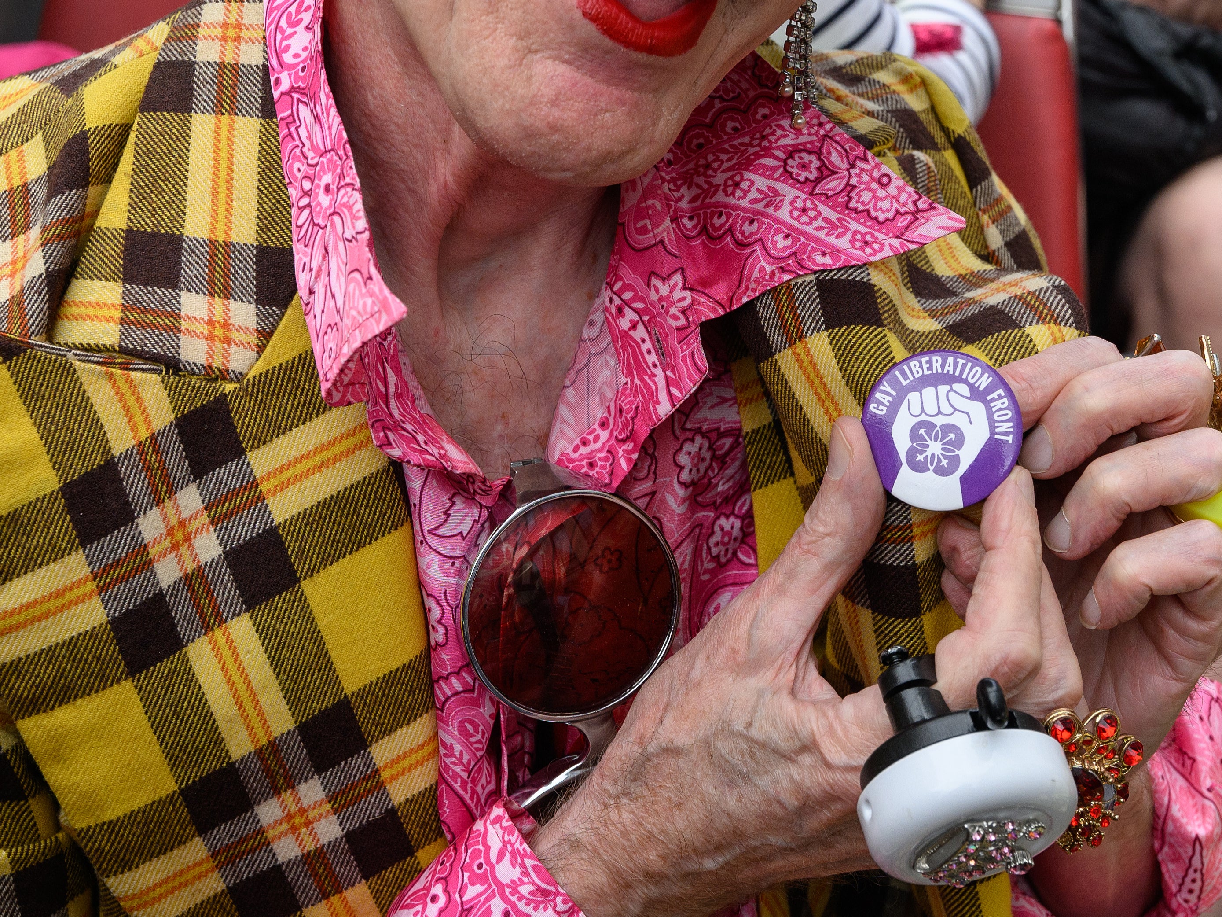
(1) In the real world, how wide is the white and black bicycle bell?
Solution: 2.2 inches
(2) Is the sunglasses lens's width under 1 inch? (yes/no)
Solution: No
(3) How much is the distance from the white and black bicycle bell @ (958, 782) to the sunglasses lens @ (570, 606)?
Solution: 5.7 inches
